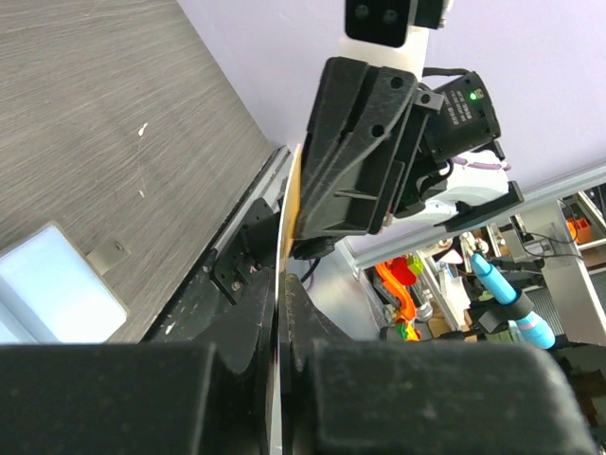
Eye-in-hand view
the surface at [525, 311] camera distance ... 727 millimetres
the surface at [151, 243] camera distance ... 416 millimetres
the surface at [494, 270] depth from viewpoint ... 716 millimetres
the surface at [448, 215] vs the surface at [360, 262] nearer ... the surface at [448, 215]
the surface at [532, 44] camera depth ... 631 millimetres
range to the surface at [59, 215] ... 337 millimetres
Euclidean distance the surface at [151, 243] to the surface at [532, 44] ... 620 millimetres
